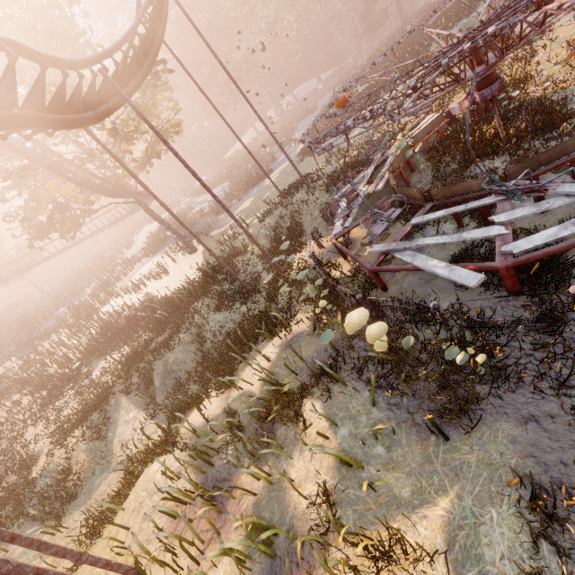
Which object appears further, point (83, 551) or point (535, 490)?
point (83, 551)

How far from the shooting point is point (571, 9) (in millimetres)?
3951

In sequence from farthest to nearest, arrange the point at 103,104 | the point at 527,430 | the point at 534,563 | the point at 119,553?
the point at 103,104 → the point at 119,553 → the point at 527,430 → the point at 534,563

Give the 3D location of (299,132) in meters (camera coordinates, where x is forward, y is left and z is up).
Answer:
(46.31, -1.95, 24.97)

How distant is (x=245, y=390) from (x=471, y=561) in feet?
22.7

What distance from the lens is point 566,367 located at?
14.8 ft

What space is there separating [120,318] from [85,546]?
15.0 m

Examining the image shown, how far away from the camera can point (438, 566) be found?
3799 millimetres

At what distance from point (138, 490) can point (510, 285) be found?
10.8 metres

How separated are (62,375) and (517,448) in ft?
76.0

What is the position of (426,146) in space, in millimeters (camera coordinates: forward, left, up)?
(11789, -5692, 5766)

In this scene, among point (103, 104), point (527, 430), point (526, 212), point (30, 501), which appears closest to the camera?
point (527, 430)

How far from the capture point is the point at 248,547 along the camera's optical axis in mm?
5664

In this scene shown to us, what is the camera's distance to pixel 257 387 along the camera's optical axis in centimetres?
909

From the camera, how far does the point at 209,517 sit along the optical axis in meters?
6.76

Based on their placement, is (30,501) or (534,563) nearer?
(534,563)

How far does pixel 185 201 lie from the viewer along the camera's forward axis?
162ft

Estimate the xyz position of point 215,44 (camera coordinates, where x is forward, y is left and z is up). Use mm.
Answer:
(50562, 12720, 42741)

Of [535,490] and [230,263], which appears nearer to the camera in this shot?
[535,490]

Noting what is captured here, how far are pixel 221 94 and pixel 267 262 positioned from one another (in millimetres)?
50060

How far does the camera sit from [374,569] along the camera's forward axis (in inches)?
169

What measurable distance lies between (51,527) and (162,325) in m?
9.15

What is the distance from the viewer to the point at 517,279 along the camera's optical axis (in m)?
5.39
